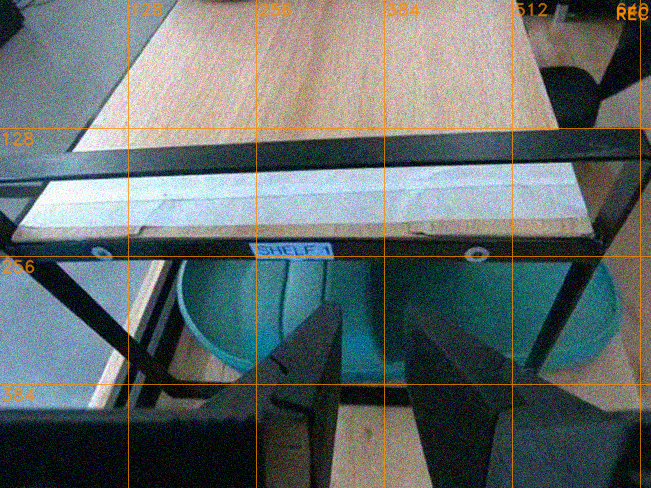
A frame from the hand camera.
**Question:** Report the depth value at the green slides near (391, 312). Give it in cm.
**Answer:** 25.1 cm.

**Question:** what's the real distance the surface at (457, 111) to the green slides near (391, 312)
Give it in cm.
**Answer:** 12.4 cm.

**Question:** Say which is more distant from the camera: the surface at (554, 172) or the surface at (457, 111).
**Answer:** The surface at (457, 111).

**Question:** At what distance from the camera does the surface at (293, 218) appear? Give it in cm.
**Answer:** 14.6 cm.

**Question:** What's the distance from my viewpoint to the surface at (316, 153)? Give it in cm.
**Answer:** 12.4 cm.

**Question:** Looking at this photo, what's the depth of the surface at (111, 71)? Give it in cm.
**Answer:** 241.1 cm.

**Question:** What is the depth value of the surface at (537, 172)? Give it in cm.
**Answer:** 14.1 cm.

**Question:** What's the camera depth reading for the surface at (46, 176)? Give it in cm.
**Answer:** 13.7 cm.

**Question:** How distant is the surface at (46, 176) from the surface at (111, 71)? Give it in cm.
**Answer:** 267.6 cm.

